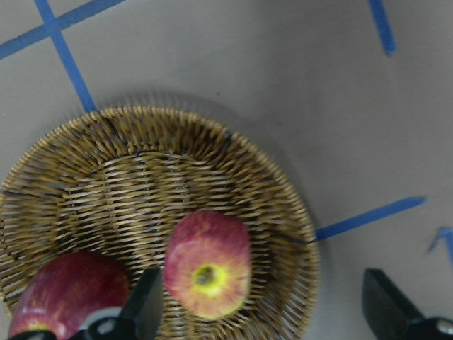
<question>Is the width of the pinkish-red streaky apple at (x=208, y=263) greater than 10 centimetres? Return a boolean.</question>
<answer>False</answer>
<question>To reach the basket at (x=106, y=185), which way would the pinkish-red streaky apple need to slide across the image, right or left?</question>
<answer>Left.</answer>
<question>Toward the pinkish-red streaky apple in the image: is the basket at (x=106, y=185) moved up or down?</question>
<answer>Down.</answer>
